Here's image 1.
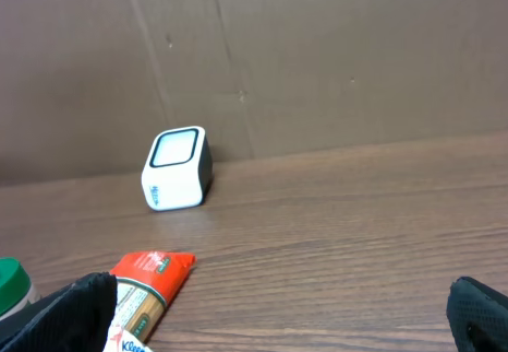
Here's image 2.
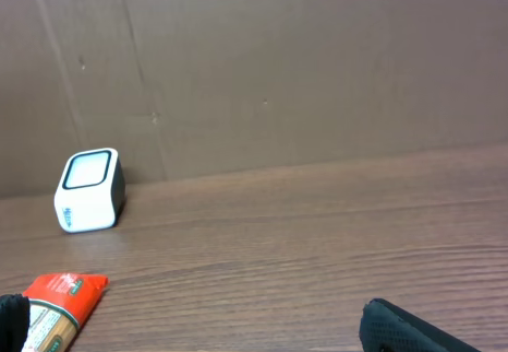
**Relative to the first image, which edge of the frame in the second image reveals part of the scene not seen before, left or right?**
Right

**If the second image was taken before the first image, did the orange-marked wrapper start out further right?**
No

